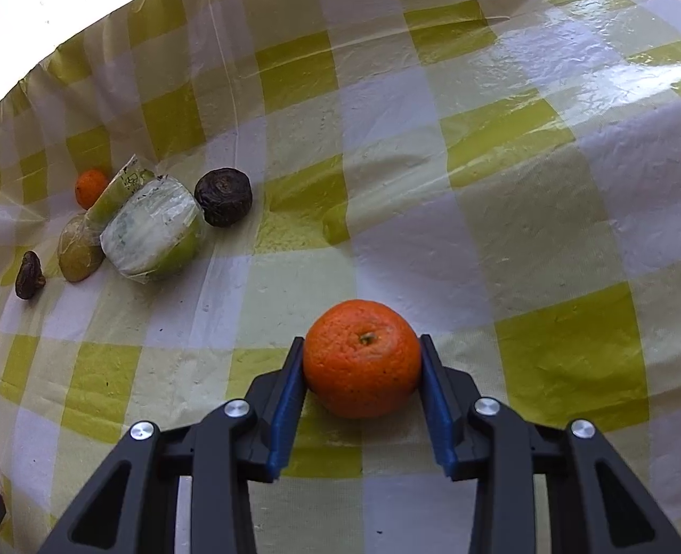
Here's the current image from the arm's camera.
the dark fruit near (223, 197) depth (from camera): 18.0 cm
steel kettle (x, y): can't see any steel kettle
